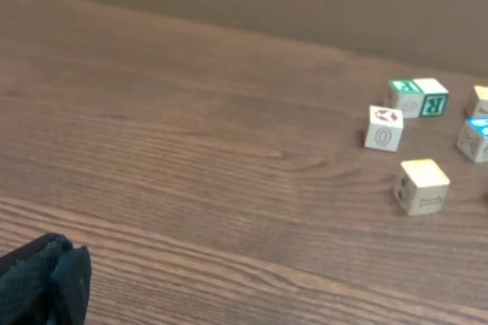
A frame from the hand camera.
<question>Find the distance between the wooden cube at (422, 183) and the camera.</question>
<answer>34.7 centimetres</answer>
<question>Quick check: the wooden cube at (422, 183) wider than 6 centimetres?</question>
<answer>No</answer>
